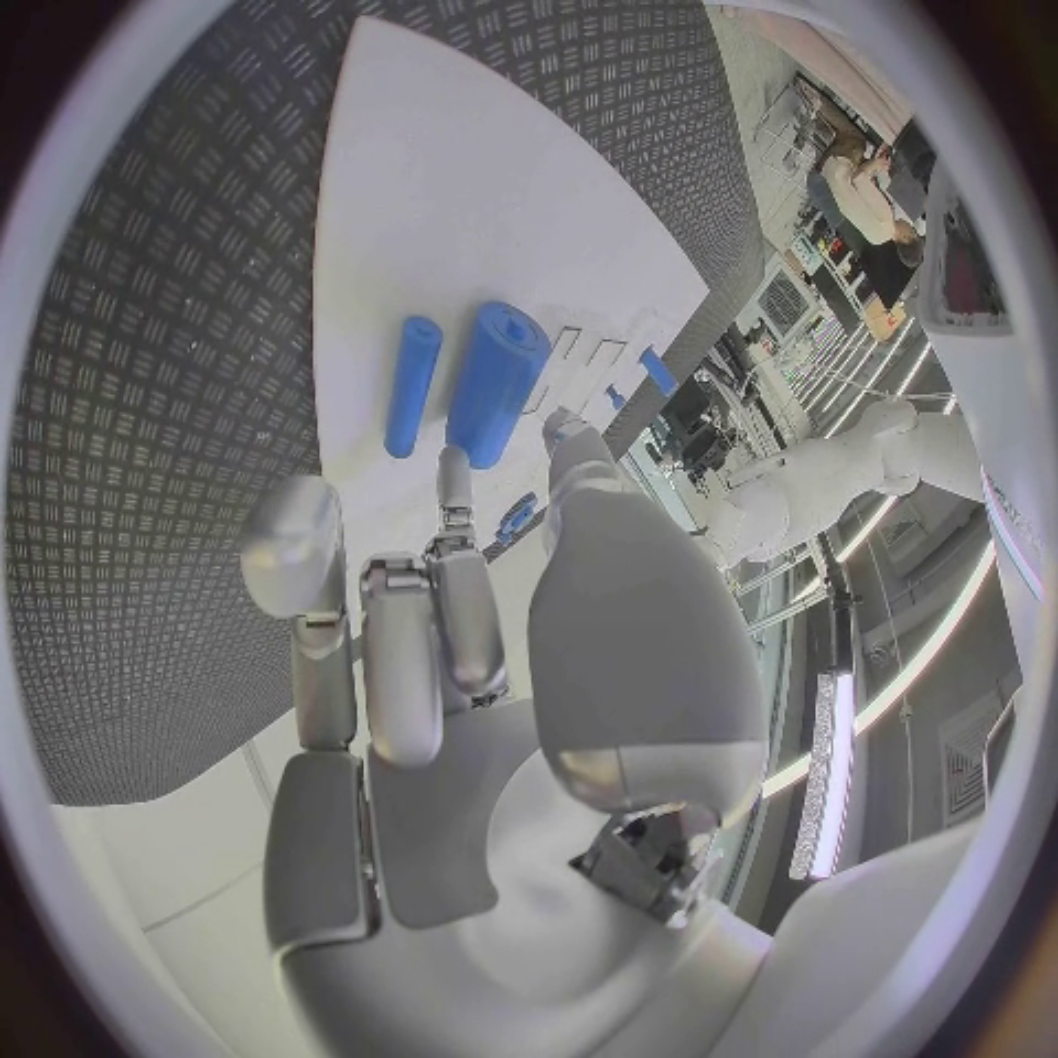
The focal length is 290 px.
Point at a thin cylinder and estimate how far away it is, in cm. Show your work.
Pixel: (415, 386)
Endpoints: (400, 458), (424, 319)
Size in pixels = sqrt((424 - 400)^2 + (458 - 319)^2) = 141 px
Real size: about 4.9 cm
Depth = focal length * real size / size in pixels = 290 * 4.9 / 141 = 10.1 cm
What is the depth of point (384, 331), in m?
0.088
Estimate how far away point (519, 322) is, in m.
0.108
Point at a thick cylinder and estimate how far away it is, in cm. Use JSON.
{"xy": [499, 382], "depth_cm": 11.1}
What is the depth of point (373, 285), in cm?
7.3
